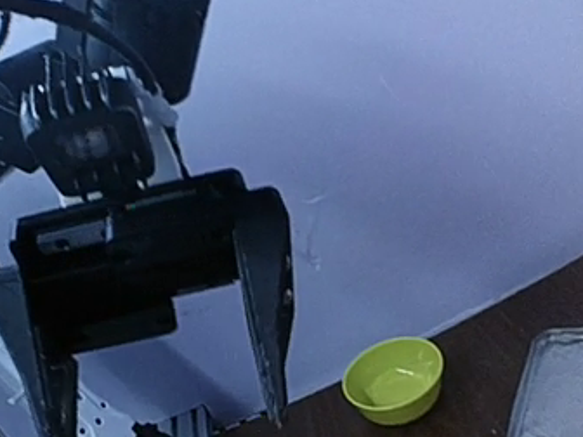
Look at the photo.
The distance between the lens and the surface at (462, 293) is 78.7 cm.
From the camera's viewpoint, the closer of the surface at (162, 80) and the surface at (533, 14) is the surface at (162, 80).
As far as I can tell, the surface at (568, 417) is 52.3 cm from the camera.
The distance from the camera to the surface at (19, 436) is 71.6 cm.
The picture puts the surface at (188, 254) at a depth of 23.5 cm.
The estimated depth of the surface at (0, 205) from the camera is 59.0 cm.
